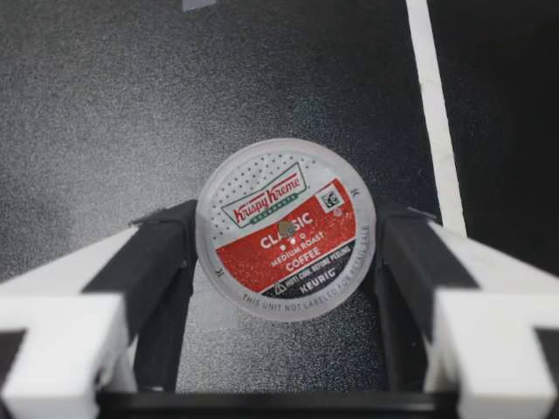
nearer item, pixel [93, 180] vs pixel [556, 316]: pixel [556, 316]
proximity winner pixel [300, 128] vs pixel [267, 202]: pixel [267, 202]
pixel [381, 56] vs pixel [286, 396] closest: pixel [286, 396]
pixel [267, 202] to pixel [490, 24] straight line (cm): 17.3
